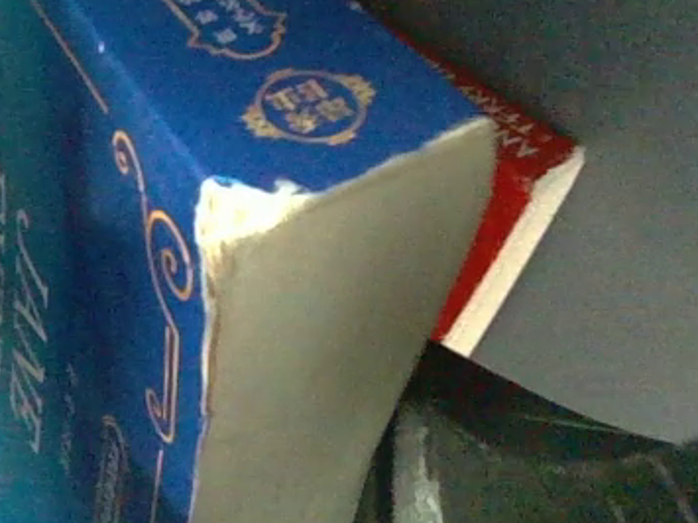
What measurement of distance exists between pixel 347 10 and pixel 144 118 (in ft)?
0.088

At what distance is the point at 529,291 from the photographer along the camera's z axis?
160mm

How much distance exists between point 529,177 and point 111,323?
0.065 metres

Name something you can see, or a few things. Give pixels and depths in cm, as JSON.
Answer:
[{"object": "blue book", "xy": [116, 105], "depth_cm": 8.4}]

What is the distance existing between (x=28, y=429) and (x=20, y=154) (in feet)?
0.155

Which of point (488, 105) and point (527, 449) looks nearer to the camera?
point (527, 449)

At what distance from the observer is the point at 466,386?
0.101 metres

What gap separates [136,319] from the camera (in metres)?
0.092

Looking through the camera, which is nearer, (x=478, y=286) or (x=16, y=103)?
(x=16, y=103)

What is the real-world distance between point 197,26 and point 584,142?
67 millimetres

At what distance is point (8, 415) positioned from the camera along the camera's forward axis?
13.5 centimetres

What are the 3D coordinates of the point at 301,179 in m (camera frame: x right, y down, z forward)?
(-0.004, -0.007, 0.076)

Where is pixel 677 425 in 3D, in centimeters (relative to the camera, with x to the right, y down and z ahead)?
(5.3, 2.7, 15.9)

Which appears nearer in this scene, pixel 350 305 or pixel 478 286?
pixel 350 305

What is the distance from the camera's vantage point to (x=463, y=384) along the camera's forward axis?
101 millimetres

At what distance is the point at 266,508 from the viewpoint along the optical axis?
0.102m

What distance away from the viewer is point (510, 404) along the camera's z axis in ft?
0.305

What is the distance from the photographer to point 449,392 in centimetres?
9.9
